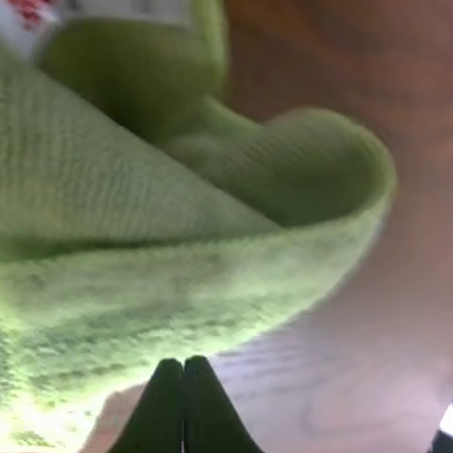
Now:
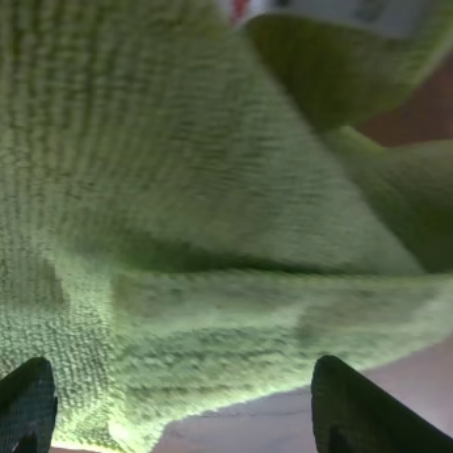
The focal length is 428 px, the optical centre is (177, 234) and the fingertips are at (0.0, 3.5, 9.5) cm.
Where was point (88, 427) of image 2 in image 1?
[23, 428]
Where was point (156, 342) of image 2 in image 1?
[46, 331]
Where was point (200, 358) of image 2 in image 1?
[91, 341]
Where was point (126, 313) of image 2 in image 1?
[5, 306]
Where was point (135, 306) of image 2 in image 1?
[7, 298]
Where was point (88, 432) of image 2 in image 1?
[26, 434]
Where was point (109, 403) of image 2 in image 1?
[18, 397]
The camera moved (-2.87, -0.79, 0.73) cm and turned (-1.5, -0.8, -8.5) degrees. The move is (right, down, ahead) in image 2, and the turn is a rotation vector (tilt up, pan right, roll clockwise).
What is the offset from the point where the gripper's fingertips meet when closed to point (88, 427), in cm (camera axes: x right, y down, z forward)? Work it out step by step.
Same point in image 1: (23, 428)
Lens distortion: small
Corrected for the turn = (23, 428) rotated by (1.5, 0.8, 8.5) degrees = (6, 390)
Shift in x = 6 − 88 = -82 px
Pixels from centre = 6 − 177 = -171 px
Depth = (focal length × move right − pixels from centre × move ahead) ÷ shift = (428 × (-2.87) − (-171) × 0.73) ÷ (-82) = (-1228.36 − (-124.83)) ÷ (-82) = -1103.53 ÷ (-82) = 13.5 cm
Right of the camera = (x − centre x) × depth ÷ focal length = (88 − 177) × 13.5 ÷ 428 = -2.8 cm
Down from the camera = (y − centre y) × depth ÷ focal length = (427 − 234) × 13.5 ÷ 428 = 6.1 cm
Offset = (right, down, depth) − fingertips = (-2.8, 6.1, 13.5) − (0.0, 3.5, 9.5) = (-2.8, 2.6, 4.0) cm
Between the fingers? no
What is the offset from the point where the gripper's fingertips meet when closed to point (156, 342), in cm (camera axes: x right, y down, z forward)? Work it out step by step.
Same point in image 1: (46, 331)
Lens distortion: small
Corrected for the turn = (46, 331) rotated by (1.5, 0.8, 8.5) degrees = (41, 299)
Shift in x = 41 − 156 = -115 px
Pixels from centre = 41 − 177 = -136 px
Depth = (focal length × move right − pixels from centre × move ahead) ÷ shift = (428 × (-2.87) − (-136) × 0.73) ÷ (-115) = (-1228.36 − (-99.28)) ÷ (-115) = -1129.08 ÷ (-115) = 9.8 cm
Right of the camera = (x − centre x) × depth ÷ focal length = (156 − 177) × 9.8 ÷ 428 = -0.5 cm
Down from the camera = (y − centre y) × depth ÷ focal length = (342 − 234) × 9.8 ÷ 428 = 2.5 cm
Offset = (right, down, depth) − fingertips = (-0.5, 2.5, 9.8) − (0.0, 3.5, 9.5) = (-0.5, -1.0, 0.3) cm
Between the fingers? maybe
